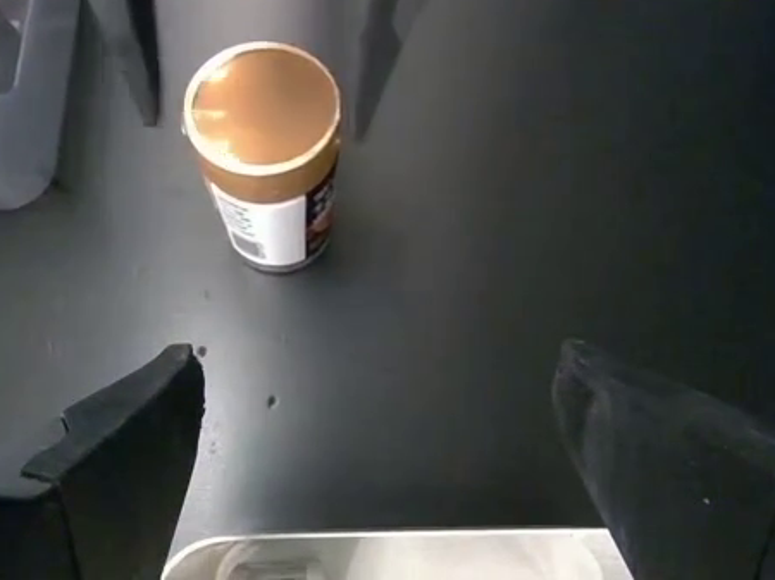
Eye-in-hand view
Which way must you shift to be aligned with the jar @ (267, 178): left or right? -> left
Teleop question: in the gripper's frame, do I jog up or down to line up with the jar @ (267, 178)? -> up
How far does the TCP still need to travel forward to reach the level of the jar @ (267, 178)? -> about 9.9 cm
